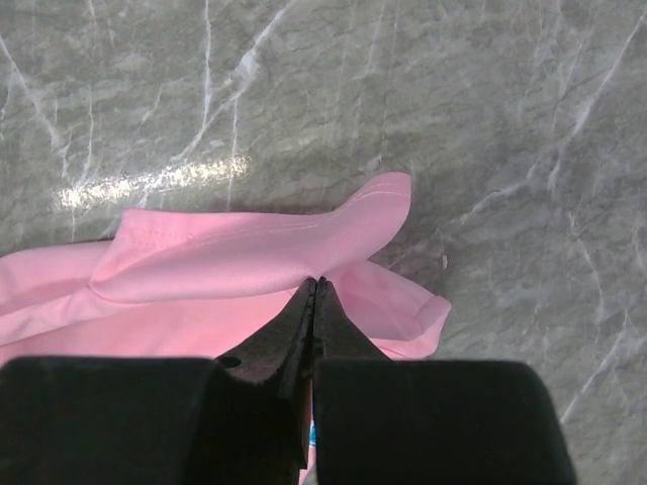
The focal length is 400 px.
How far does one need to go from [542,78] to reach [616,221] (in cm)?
11.1

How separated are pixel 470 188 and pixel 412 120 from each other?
2.36 inches

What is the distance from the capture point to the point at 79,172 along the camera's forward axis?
0.270m

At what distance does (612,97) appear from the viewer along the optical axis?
0.258m

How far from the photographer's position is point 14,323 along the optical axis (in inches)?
10.40

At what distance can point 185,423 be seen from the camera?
0.100ft

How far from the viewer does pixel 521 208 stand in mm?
271

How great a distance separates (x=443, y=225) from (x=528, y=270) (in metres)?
0.069

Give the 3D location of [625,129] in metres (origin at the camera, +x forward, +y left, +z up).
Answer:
(0.261, -0.195, 0.074)

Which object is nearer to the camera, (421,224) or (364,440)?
(364,440)

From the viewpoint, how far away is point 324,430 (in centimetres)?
3.0

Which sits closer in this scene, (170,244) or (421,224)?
(170,244)

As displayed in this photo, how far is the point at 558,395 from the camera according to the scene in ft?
0.961

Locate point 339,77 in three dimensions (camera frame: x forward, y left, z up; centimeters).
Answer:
(25.8, -0.5, 10.6)

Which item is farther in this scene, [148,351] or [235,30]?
[148,351]

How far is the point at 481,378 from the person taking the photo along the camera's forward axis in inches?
1.29

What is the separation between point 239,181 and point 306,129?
0.057 meters
